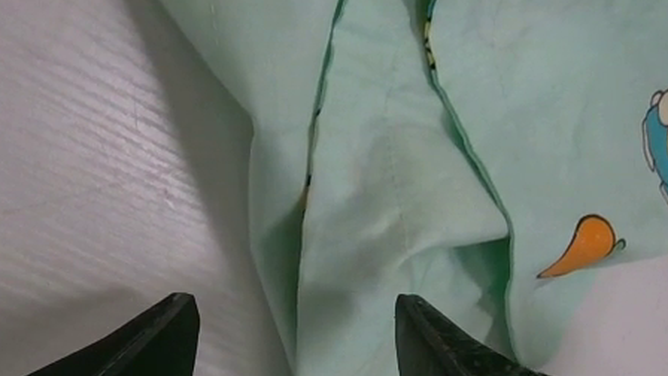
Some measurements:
How much farther forward along the tool axis is the cloth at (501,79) than the fingertips? Roughly is fine. Answer: 0.09m
what sideways move puts the gripper in line with the cloth? Roughly is fine. Answer: right: 0.07m
